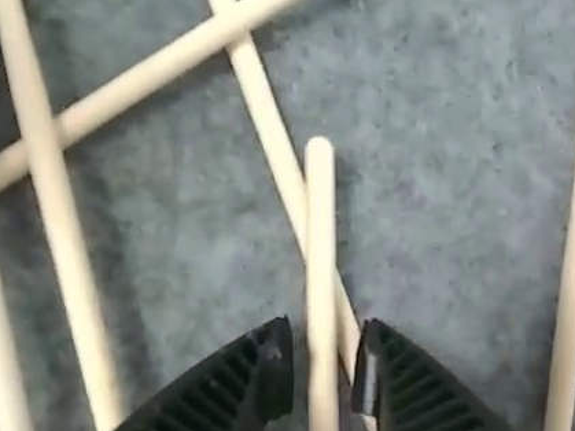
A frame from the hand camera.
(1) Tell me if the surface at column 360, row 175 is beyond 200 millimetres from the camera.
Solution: No.
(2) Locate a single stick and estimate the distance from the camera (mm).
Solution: column 321, row 242, 139 millimetres
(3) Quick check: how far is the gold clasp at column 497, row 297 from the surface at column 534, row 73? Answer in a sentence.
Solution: I can't answer that: there isn't a gold clasp in the photo.
